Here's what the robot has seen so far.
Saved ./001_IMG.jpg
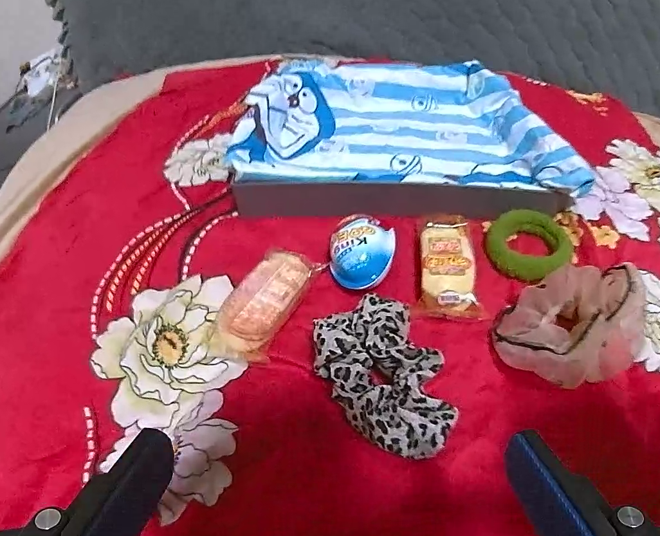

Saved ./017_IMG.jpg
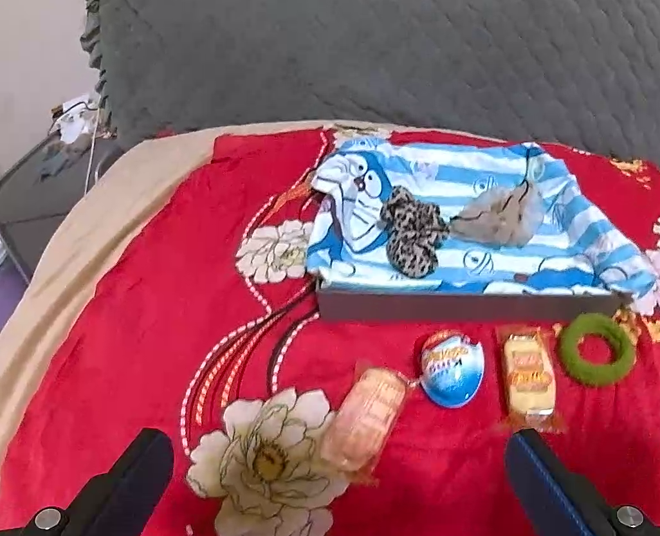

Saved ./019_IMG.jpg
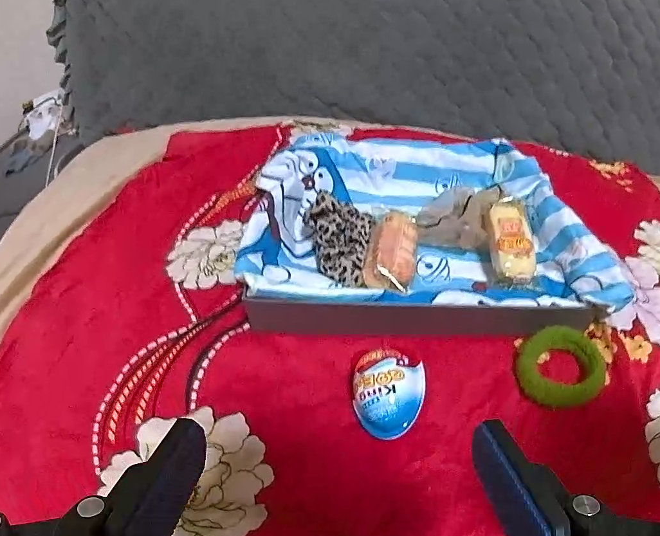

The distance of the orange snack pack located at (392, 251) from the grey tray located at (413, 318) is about 6.5 centimetres.
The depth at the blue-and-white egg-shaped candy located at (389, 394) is 24.1 centimetres.
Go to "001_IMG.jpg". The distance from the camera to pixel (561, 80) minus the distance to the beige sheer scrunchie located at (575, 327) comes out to 43.2 centimetres.
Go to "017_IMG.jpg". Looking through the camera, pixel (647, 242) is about 40.8 centimetres away.
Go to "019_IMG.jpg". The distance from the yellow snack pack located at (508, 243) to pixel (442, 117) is 42.0 centimetres.
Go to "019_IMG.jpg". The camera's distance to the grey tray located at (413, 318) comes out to 30.5 centimetres.
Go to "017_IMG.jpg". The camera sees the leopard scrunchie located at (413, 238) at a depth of 39.5 centimetres.
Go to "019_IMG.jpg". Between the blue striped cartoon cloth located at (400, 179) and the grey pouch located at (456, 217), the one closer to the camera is the grey pouch.
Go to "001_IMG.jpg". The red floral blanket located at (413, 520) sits 17.8 centimetres from the camera.
